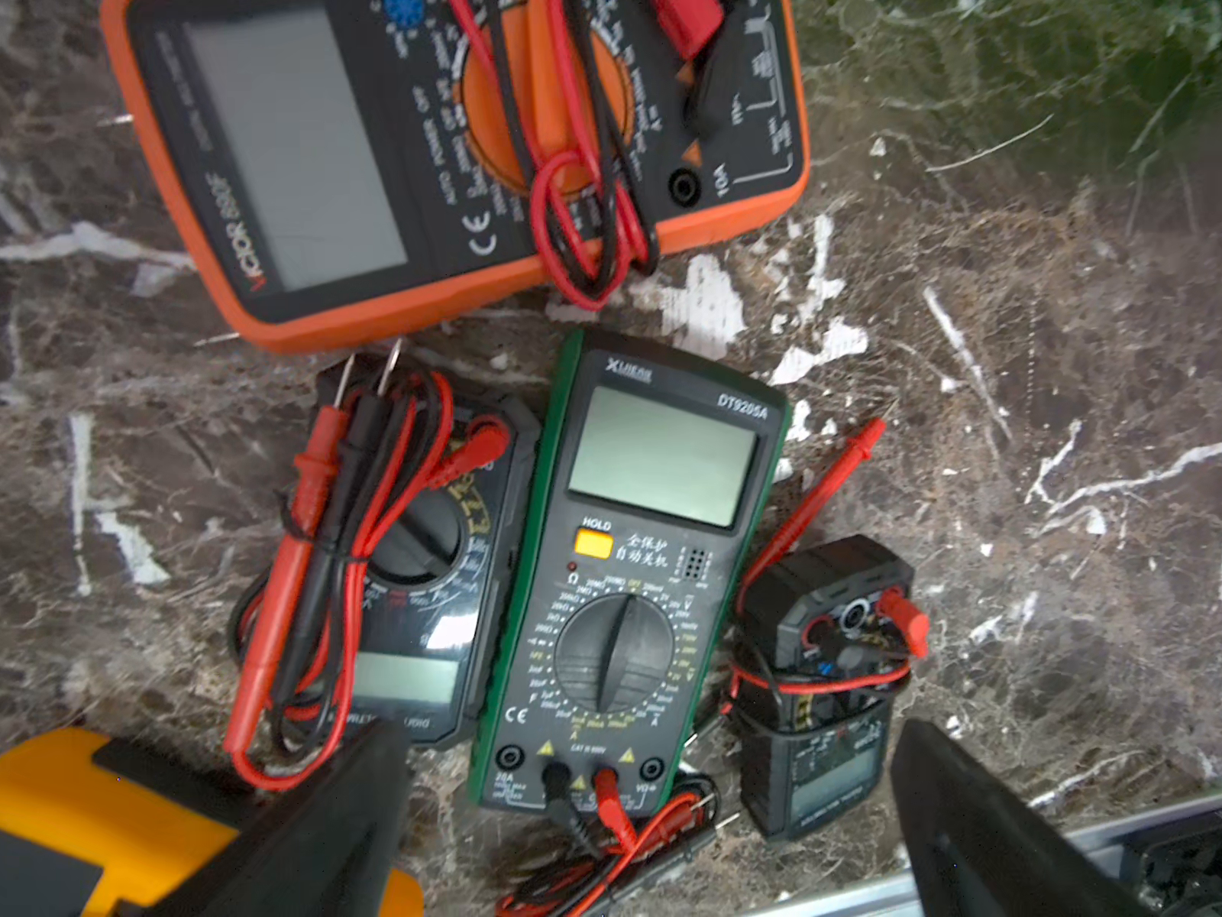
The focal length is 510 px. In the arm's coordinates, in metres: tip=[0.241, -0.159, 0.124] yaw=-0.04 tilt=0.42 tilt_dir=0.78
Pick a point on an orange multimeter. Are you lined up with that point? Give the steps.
Orange multimeter: pixel (318, 116)
Where the gripper would land: (577, 573)
Gap right in the image ≈ -0.062 m
Gap up in the image ≈ 0.121 m
Image right, in the arm's axes = (cos(yaw), sin(yaw)) = (cos(-0.04), sin(-0.04)) = (0.999, -0.040)
Image up, in the arm's axes = (-sin(yaw), cos(yaw)) = (0.040, 0.999)
Move = gap right × image right + gap up × image up = -0.062 × (0.999, -0.040) + 0.121 × (0.040, 0.999) = (-0.057, 0.123) m
Goal = tip + move = (0.241, -0.159) + (-0.057, 0.123) = (0.184, -0.036) m
Length of the move = √((-0.057)² + 0.123²) = 0.136 m
Lined up (within 0.02 m)? 0.136 ≥ 0.02, so no
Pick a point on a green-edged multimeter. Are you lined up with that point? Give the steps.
Green-edged multimeter: pixel (664, 431)
Where the gripper would land: (577, 573)
Gap right in the image ≈ 0.030 m
Gap up in the image ≈ 0.044 m
Image right, in the arm's axes = (cos(yaw), sin(yaw)) = (cos(-0.04), sin(-0.04)) = (0.999, -0.040)
Image up, in the arm's axes = (-sin(yaw), cos(yaw)) = (0.040, 0.999)
Move = gap right × image right + gap up × image up = 0.030 × (0.999, -0.040) + 0.044 × (0.040, 0.999) = (0.032, 0.043) m
Goal = tip + move = (0.241, -0.159) + (0.032, 0.043) = (0.273, -0.116) m
Length of the move = √(0.032² + 0.043²) = 0.054 m
Lined up (within 0.02 m)? 0.054 ≥ 0.02, so no
